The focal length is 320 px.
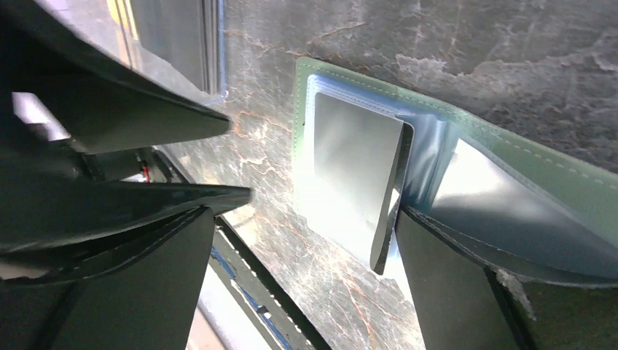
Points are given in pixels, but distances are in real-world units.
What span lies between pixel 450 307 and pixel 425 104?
0.074 m

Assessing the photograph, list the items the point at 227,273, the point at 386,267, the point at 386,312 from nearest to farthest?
the point at 386,267 → the point at 386,312 → the point at 227,273

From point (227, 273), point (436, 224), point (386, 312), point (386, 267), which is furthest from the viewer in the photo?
point (227, 273)

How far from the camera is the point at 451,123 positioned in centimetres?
11.9

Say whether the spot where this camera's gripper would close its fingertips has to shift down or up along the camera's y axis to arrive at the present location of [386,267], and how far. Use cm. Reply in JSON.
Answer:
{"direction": "down", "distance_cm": 3.2}

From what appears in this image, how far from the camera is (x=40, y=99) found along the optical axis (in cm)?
12.1

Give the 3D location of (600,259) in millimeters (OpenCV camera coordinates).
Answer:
(92, 26, 98)

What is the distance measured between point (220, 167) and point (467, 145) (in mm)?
233

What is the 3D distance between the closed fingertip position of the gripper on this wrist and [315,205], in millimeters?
49

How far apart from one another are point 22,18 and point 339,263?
19.4 centimetres

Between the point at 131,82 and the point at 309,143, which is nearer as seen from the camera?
the point at 131,82

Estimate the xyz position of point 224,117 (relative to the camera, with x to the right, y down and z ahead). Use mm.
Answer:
(-46, -33, 175)

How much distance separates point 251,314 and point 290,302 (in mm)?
120

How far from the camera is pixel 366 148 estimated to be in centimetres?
14.7

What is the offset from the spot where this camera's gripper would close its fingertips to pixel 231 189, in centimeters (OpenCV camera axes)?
(-3.6, -1.0, 0.4)

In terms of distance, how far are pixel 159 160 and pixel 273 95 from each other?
11.95 inches

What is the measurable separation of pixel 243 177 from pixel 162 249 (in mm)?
178

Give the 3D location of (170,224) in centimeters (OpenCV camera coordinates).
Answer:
(-5.1, 1.8, 11.7)

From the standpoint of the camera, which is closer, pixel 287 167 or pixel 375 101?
pixel 375 101

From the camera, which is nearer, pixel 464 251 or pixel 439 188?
pixel 464 251

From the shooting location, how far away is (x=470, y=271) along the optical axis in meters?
0.083

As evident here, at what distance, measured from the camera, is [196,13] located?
0.209 metres

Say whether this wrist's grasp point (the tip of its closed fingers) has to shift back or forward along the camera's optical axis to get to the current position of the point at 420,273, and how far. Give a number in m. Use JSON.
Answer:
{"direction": "back", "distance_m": 0.030}

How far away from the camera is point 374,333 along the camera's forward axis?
218mm

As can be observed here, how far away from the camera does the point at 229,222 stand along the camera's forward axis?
0.340 meters

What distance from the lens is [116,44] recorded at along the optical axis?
38.9 centimetres

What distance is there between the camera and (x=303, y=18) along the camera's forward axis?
0.502 ft
